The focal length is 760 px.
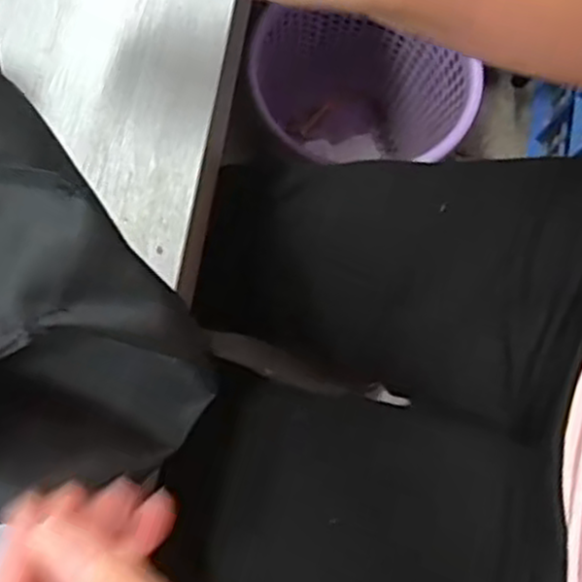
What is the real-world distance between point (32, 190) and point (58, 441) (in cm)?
11.3

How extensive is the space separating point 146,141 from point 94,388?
124 mm

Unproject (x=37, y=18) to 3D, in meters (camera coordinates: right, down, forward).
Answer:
(-0.139, -0.148, 0.386)

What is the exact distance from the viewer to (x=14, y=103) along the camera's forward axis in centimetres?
32.8

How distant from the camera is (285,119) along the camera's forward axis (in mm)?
1138

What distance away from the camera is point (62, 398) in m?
0.34

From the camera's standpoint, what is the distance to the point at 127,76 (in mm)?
388

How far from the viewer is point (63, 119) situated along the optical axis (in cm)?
37.6

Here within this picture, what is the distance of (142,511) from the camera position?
298 millimetres

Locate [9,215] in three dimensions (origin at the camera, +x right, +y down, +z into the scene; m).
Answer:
(-0.109, -0.029, 0.286)

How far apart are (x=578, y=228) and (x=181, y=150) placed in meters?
0.24

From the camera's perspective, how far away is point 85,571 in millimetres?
257

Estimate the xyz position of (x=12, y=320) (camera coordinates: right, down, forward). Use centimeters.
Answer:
(-10.6, 1.0, 28.7)

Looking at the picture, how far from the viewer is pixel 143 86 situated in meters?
0.39

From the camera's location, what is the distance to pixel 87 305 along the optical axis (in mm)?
297

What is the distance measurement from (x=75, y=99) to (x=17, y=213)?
0.12 m

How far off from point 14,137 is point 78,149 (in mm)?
60
